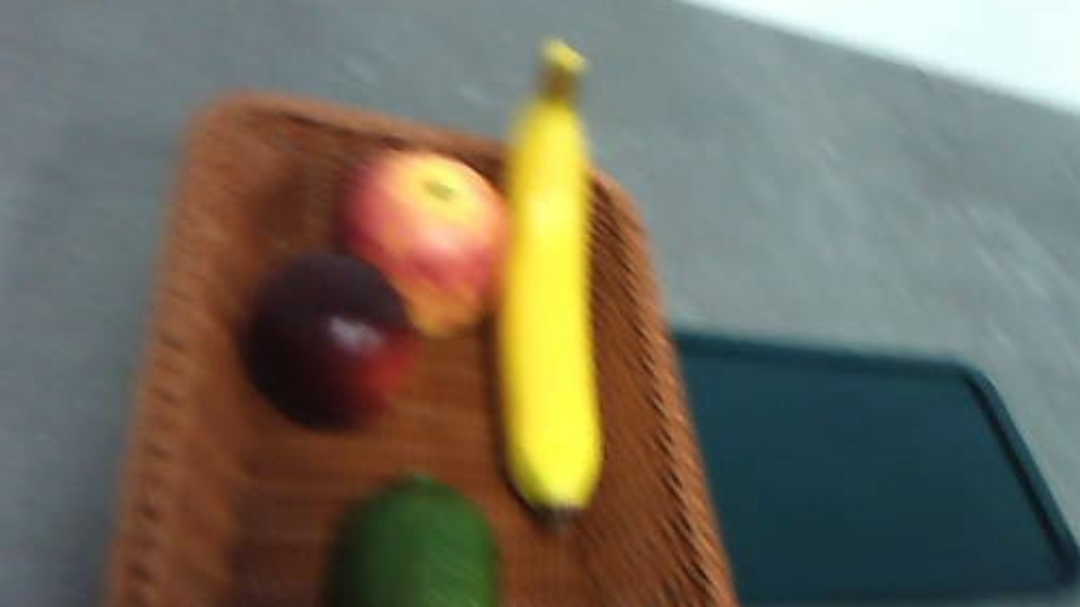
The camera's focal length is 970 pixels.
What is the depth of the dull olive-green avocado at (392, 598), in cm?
31.0
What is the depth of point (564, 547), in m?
0.399
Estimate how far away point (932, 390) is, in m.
0.577
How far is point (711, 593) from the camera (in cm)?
34.6
